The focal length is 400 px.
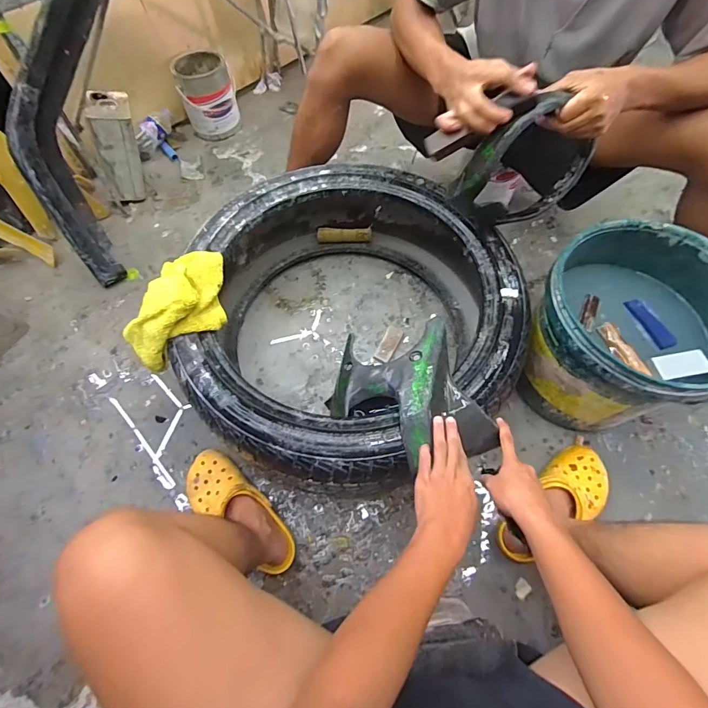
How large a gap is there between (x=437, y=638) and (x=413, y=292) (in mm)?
712

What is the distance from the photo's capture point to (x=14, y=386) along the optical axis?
3.086 ft

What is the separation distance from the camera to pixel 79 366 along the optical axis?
0.951 meters

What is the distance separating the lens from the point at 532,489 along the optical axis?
54.7cm

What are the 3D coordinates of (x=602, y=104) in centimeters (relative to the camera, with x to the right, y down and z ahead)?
(35.8, -36.3, 57.7)

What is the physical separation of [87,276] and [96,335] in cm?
21.5

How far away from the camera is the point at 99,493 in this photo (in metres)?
0.829

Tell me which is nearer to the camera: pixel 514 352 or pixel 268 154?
pixel 514 352

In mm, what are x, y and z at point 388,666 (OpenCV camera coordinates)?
(28, 263, 367)

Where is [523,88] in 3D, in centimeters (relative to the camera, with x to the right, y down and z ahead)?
(24.3, -38.4, 56.6)

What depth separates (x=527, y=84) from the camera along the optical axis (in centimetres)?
56.5

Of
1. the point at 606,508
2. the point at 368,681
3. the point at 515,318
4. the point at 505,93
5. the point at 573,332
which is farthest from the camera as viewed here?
the point at 606,508

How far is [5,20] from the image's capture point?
2.407 ft

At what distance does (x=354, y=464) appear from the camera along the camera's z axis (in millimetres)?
618

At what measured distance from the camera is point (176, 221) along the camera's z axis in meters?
1.191

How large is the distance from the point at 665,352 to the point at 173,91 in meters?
1.520

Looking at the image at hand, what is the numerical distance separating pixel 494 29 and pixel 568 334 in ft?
1.867

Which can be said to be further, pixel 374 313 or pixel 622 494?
pixel 374 313

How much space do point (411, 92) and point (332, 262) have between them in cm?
43.8

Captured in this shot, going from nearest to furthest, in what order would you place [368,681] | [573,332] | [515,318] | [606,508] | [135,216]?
[368,681], [573,332], [515,318], [606,508], [135,216]

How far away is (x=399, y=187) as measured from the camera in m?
0.856

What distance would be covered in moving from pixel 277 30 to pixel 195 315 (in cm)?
109.5

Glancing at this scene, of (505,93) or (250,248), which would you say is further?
(250,248)
